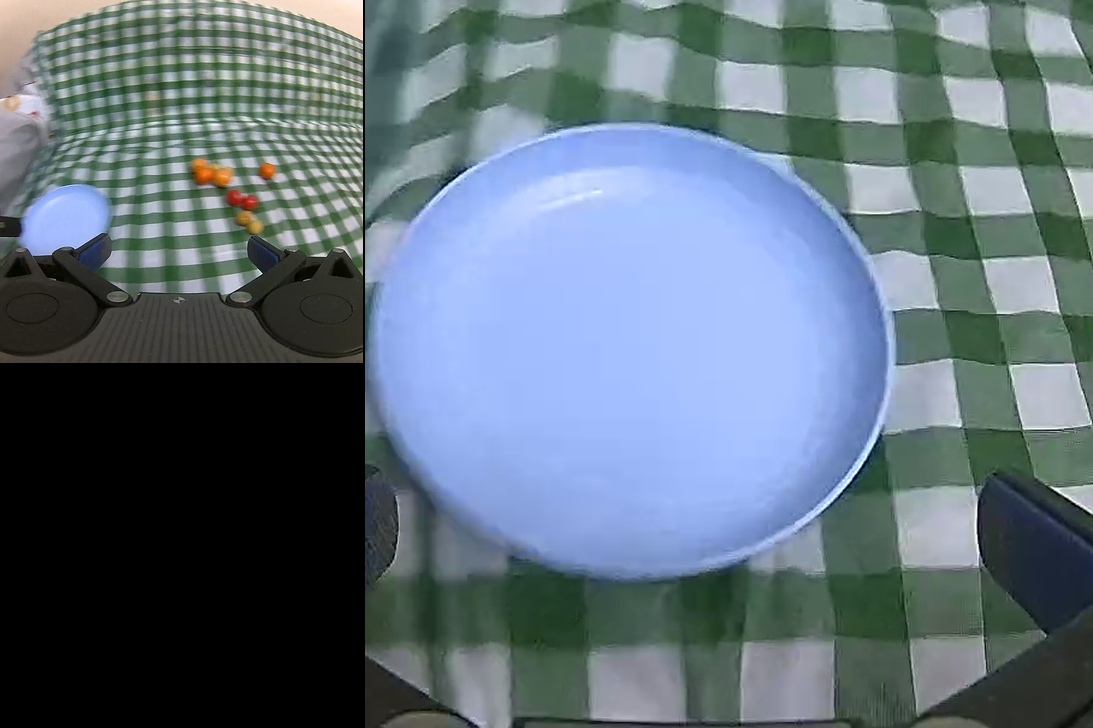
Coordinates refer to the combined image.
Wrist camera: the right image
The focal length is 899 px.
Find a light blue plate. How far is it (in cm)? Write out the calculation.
Location: (635, 348)
Edges: (367, 353), (895, 353)
Apparent size = 895 - 367 = 528 px
Real size ≈ 19.5 cm
Distance = focal length * real size / apparent size = 899 * 19.5 / 528 = 33.2 cm
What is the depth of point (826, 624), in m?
0.29
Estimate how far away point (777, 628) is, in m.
0.28
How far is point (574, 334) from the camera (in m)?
0.34
